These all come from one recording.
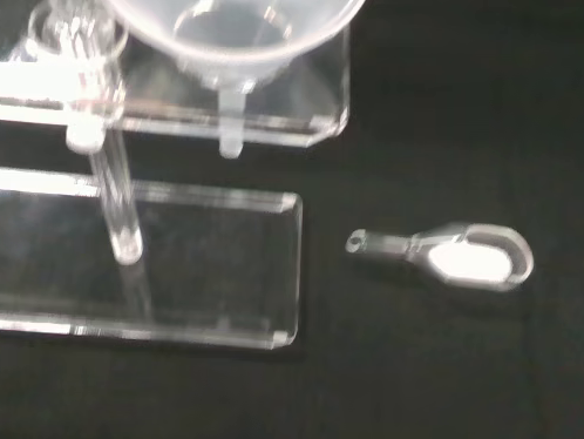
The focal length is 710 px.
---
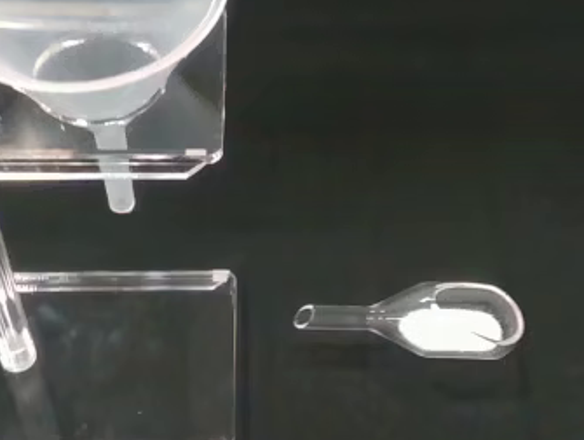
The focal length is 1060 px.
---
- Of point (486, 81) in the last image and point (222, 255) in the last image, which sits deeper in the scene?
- Point (486, 81) in the last image
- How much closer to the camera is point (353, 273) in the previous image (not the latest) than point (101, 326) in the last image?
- 8.5 centimeters
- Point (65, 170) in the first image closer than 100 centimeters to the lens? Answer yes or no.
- Yes
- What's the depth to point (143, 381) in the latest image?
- 49.2 centimeters
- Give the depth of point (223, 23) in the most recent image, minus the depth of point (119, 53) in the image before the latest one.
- 11.7 centimeters
